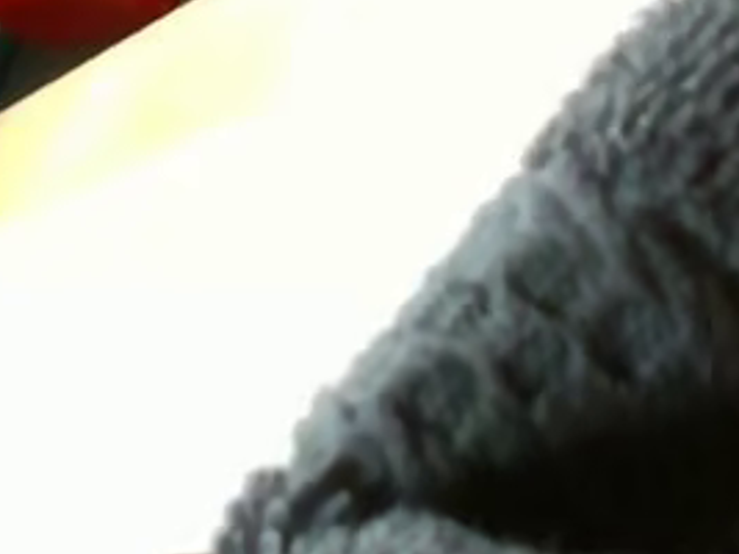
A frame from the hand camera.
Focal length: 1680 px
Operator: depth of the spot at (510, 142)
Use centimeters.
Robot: About 41.1 centimeters
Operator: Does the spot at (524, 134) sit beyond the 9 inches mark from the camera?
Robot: Yes
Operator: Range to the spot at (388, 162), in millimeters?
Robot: About 446 millimeters
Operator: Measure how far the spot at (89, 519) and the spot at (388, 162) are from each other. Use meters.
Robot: About 0.160 meters
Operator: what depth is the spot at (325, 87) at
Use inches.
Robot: About 18.8 inches
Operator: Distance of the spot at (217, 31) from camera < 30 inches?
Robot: Yes
